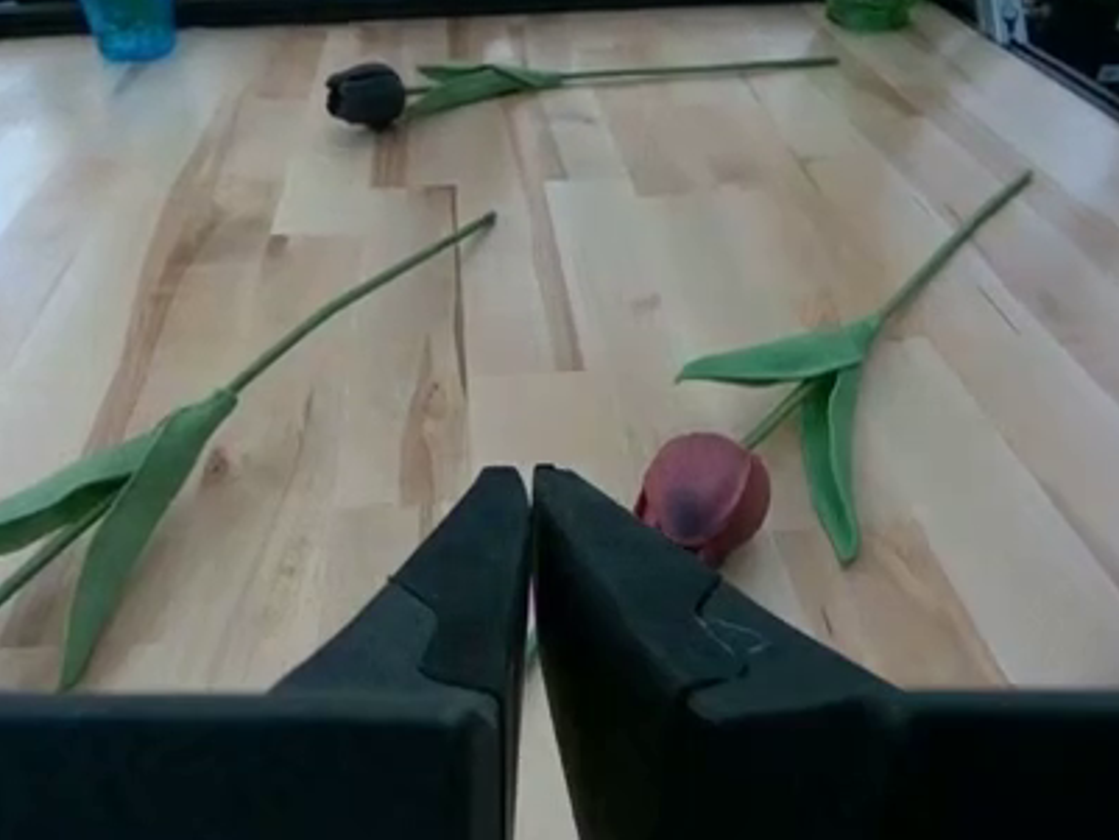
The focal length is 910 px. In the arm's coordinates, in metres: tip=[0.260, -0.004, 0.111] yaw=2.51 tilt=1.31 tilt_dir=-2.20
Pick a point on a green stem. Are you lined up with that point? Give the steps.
Green stem: at (411, 263)
Where the gripper would land, going straight down: below the image
Gap right in the image ≈ -0.029 m
Gap up in the image ≈ 0.266 m
Image right, in the arm's axes = (cos(yaw), sin(yaw)) = (cos(2.51), sin(2.51)) = (-0.807, 0.590)
Image up, in the arm's axes = (-sin(yaw), cos(yaw)) = (-0.590, -0.807)
Move = gap right · image right + gap up · image up = -0.029 · (-0.807, 0.590) + 0.266 · (-0.590, -0.807) = (-0.134, -0.232) m
Target = tip + move = (0.260, -0.004) + (-0.134, -0.232) = (0.126, -0.236) m
Length of the move = √((-0.134)² + (-0.232)²) = 0.268 m
Lined up (within 0.02 m)? 0.268 ≥ 0.02, so no
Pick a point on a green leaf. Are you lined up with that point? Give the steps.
Green leaf: at (188, 431)
Where the gripper would land, going straight down: below the image
Gap right in the image ≈ -0.093 m
Gap up in the image ≈ 0.135 m
Image right, in the arm's axes = (cos(yaw), sin(yaw)) = (cos(2.51), sin(2.51)) = (-0.807, 0.590)
Image up, in the arm's axes = (-sin(yaw), cos(yaw)) = (-0.590, -0.807)
Move = gap right · image right + gap up · image up = -0.093 · (-0.807, 0.590) + 0.135 · (-0.590, -0.807) = (-0.005, -0.164) m
Target = tip + move = (0.260, -0.004) + (-0.005, -0.164) = (0.255, -0.168) m
Length of the move = √((-0.005)² + (-0.164)²) = 0.164 m
Lined up (within 0.02 m)? 0.164 ≥ 0.02, so no
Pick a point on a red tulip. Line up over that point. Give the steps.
Red tulip: at (707, 492)
Where the gripper would land, going straight down: below the image
Gap right in the image ≈ 0.057 m
Gap up in the image ≈ 0.096 m
Image right, in the arm's axes = (cos(yaw), sin(yaw)) = (cos(2.51), sin(2.51)) = (-0.807, 0.590)
Image up, in the arm's axes = (-sin(yaw), cos(yaw)) = (-0.590, -0.807)
Move = gap right · image right + gap up · image up = 0.057 · (-0.807, 0.590) + 0.096 · (-0.590, -0.807) = (-0.103, -0.044) m
Target = tip + move = (0.260, -0.004) + (-0.103, -0.044) = (0.157, -0.048) m
Length of the move = √((-0.103)² + (-0.044)²) = 0.112 m
Lined up before the move (within 0.02 m)? 0.112 ≥ 0.02, so no
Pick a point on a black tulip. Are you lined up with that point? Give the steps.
Black tulip: at (366, 90)
Where the gripper would land, going straight down: below the image
Gap right in the image ≈ -0.056 m
Gap up in the image ≈ 0.414 m
Image right, in the arm's axes = (cos(yaw), sin(yaw)) = (cos(2.51), sin(2.51)) = (-0.807, 0.590)
Image up, in the arm's axes = (-sin(yaw), cos(yaw)) = (-0.590, -0.807)
Move = gap right · image right + gap up · image up = -0.056 · (-0.807, 0.590) + 0.414 · (-0.590, -0.807) = (-0.199, -0.367) m
Target = tip + move = (0.260, -0.004) + (-0.199, -0.367) = (0.061, -0.371) m
Length of the move = √((-0.199)² + (-0.367)²) = 0.417 m
Lined up (within 0.02 m)? 0.417 ≥ 0.02, so no
